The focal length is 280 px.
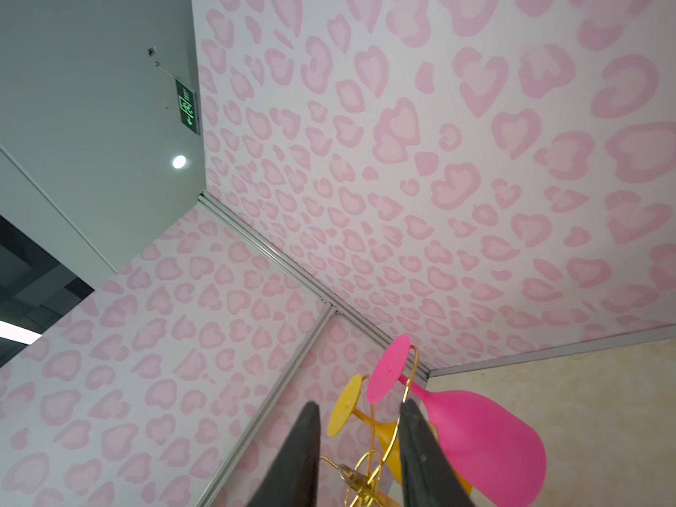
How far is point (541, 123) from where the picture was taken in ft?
1.138

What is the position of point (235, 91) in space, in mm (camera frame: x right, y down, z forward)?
(-217, -327, 628)

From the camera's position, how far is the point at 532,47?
30.8 cm

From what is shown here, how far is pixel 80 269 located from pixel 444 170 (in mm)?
2886

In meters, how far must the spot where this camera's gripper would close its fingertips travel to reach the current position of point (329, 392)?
0.859

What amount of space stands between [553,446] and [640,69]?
1.651 feet

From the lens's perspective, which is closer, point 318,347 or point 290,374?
point 290,374

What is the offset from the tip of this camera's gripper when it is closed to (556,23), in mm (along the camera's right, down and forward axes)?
(226, -278, 192)

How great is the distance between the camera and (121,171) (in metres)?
2.073

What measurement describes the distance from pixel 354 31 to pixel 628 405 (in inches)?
25.32

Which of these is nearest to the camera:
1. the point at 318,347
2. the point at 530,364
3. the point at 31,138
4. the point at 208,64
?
the point at 530,364

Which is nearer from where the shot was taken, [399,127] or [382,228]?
[399,127]

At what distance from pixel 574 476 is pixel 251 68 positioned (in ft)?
2.754

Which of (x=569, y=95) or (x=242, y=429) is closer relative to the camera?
(x=569, y=95)

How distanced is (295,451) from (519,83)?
0.429 metres

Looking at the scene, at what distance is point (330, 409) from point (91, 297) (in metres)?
0.720

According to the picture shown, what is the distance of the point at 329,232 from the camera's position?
768mm

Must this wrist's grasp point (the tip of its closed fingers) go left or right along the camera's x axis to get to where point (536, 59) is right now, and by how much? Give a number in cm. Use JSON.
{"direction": "right", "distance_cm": 22.5}

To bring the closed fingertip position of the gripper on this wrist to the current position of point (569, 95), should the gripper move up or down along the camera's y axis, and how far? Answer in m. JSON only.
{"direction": "up", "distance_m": 0.224}

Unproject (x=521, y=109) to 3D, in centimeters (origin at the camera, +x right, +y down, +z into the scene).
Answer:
(23.7, -17.4, 35.2)

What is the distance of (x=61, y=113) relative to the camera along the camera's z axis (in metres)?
1.577

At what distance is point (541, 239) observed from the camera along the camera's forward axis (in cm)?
44.1

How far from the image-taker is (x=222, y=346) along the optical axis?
846mm

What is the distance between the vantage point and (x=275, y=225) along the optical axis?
898mm

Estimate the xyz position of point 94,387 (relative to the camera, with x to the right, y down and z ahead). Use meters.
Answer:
(-0.591, 0.306, 0.732)

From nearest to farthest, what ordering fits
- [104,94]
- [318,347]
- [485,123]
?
[485,123], [318,347], [104,94]

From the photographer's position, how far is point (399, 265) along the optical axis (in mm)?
689
